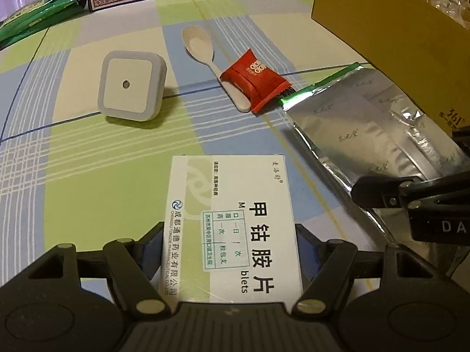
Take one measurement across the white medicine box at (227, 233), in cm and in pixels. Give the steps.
True size ≈ 6.9 cm
Edge pixels: (163, 233), (295, 233)
Size in pixels = 295 - 163 = 132 px
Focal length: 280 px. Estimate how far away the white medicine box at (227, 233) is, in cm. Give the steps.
Distance from the camera = focal length * true size / size in pixels = 280 * 6.9 / 132 = 14.6 cm
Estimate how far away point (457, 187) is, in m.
0.098
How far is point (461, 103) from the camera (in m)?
0.231
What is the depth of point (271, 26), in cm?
39.5
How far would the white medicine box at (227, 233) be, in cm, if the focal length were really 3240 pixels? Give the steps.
Distance from the camera = focal length * true size / size in pixels = 3240 * 6.9 / 132 = 169.4 cm
